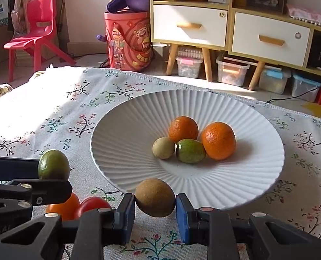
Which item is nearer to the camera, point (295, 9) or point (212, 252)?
point (212, 252)

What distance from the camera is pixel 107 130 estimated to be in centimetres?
27.7

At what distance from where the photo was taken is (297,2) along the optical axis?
3.384ft

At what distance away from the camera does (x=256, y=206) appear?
0.231m

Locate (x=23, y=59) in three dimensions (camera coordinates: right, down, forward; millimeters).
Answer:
(-981, -529, 1493)

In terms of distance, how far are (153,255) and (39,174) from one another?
0.117 meters

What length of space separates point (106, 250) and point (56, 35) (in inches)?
73.45

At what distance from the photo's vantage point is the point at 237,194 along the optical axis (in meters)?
0.198

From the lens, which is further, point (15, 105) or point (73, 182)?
point (15, 105)

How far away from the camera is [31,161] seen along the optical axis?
0.573 ft

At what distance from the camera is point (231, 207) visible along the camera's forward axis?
7.03 inches

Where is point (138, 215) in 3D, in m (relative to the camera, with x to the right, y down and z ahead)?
(-0.021, 0.082, 0.221)

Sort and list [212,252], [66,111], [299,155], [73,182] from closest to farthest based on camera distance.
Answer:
[212,252]
[73,182]
[299,155]
[66,111]

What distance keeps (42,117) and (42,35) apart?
121.0cm

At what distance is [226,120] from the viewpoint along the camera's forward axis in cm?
31.3

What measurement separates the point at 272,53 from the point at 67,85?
0.959 m

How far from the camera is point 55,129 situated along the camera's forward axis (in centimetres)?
33.3
